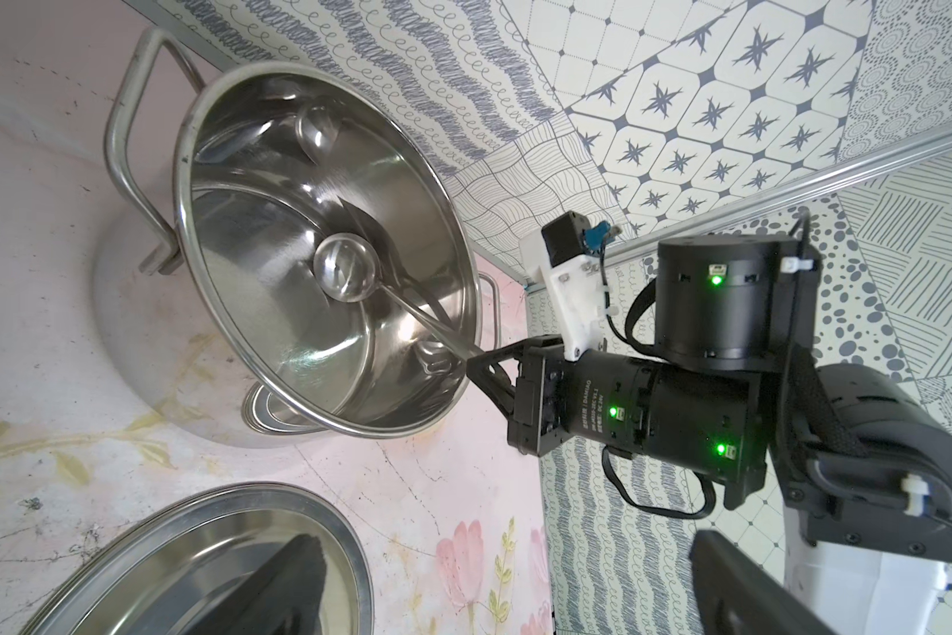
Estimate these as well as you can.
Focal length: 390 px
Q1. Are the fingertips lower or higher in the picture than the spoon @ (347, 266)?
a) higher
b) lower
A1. b

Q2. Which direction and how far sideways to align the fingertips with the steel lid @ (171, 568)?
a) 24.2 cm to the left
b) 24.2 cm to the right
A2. a

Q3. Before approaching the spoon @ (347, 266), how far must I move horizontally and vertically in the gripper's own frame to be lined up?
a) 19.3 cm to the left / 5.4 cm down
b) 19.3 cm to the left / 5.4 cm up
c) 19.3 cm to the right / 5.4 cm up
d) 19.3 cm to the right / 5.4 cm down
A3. a

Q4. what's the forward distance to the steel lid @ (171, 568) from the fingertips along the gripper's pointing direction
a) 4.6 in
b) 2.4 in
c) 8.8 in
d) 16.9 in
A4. a

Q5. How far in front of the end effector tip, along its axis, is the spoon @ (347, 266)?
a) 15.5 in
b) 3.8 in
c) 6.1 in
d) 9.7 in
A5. a

